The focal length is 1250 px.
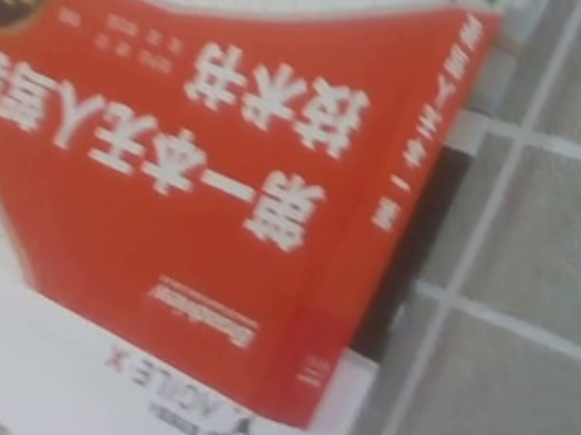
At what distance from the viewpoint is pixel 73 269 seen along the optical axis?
0.976ft

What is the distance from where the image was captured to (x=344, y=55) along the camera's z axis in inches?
10.86

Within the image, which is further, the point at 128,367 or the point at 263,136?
the point at 128,367

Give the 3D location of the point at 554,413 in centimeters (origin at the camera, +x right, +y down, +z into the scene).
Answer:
(5.3, 3.9, 24.9)

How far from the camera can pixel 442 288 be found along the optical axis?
10.60 inches

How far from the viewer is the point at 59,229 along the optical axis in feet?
0.995

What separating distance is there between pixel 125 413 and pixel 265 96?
83 millimetres

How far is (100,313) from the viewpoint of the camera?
29.0 centimetres

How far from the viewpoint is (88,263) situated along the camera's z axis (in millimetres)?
296

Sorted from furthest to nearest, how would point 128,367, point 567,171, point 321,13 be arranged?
point 128,367 > point 321,13 > point 567,171

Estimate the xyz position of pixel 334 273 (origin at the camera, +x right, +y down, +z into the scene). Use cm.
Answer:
(0.9, 1.2, 26.6)

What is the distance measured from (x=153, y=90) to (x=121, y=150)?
0.053 feet

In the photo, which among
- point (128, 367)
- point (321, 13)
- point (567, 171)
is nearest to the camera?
point (567, 171)

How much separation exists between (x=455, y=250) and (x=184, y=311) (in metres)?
0.061

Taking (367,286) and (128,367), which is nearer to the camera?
(367,286)

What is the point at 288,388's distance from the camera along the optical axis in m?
0.265

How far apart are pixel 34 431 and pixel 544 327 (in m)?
0.132

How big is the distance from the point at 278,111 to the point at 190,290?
4.4 centimetres

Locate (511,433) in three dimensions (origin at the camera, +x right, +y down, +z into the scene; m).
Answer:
(0.045, 0.044, 0.252)

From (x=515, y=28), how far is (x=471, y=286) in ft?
0.191

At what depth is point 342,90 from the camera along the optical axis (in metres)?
0.274

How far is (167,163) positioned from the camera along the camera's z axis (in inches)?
11.49

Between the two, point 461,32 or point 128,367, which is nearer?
point 461,32
